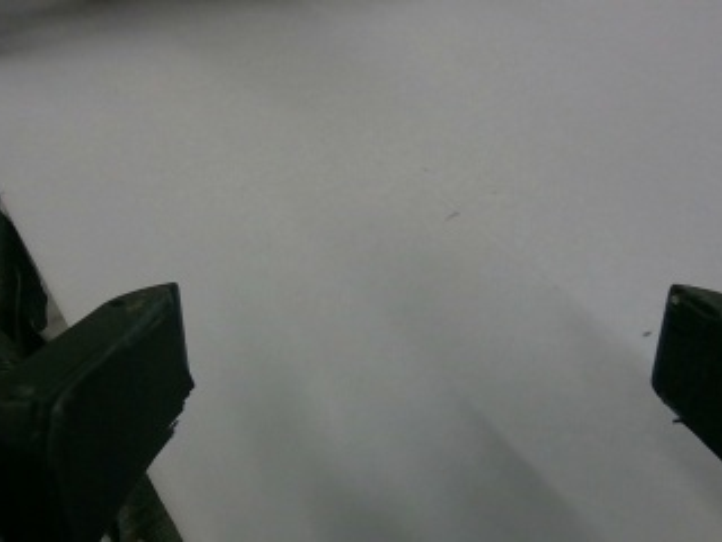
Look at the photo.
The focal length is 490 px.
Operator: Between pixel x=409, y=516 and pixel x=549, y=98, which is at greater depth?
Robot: pixel x=549, y=98
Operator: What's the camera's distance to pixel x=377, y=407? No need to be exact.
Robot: ~0.14 meters
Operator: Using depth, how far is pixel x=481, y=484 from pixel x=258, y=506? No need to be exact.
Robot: ~0.06 meters
